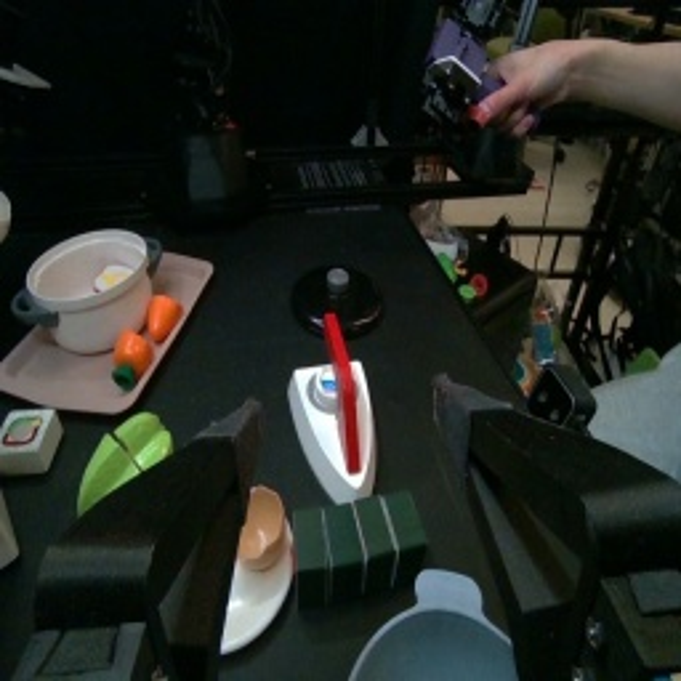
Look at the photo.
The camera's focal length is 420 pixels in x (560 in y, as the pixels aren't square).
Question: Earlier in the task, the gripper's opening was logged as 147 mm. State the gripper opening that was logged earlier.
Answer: The gripper opening was logged as 147 mm.

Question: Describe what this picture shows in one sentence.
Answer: Two black gripper jaws reach over a dark table holding toy kitchen items and play food, while a person's hand holds a purple device in the background.

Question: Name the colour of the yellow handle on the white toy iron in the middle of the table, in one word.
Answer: Red

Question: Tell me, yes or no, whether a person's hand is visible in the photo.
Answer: Yes, at the upper right.

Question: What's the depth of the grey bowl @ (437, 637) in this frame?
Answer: 0.237 m

